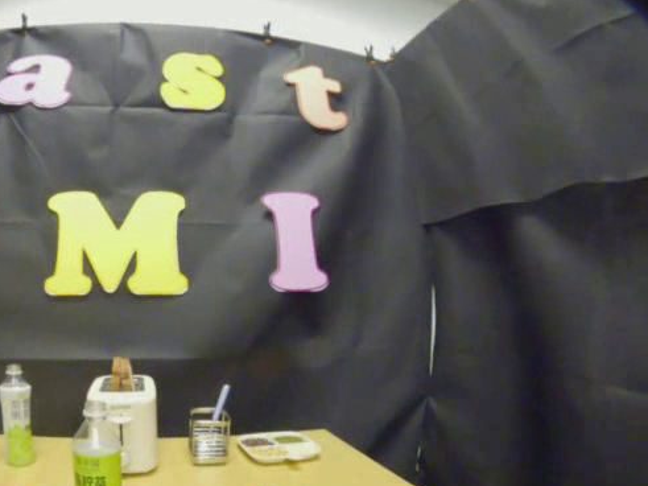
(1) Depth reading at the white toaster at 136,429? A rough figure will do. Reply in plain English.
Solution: The z-distance from the camera to the white toaster at 136,429 is 0.60 meters.
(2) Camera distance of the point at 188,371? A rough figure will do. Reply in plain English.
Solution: From the viewpoint of this photo, the point at 188,371 is 0.93 meters away.
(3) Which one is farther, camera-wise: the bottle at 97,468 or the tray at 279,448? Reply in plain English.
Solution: Of the two, the bottle at 97,468 and the tray at 279,448, the farther is the tray.
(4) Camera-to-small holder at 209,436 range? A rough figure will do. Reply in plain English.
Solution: The photo places the small holder at 209,436 at a depth of 0.72 meters.
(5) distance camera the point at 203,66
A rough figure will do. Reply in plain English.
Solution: The point at 203,66 sits 1.20 meters from the camera.
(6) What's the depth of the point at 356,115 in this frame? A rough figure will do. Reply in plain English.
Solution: The range from the camera to the point at 356,115 is 1.35 meters.
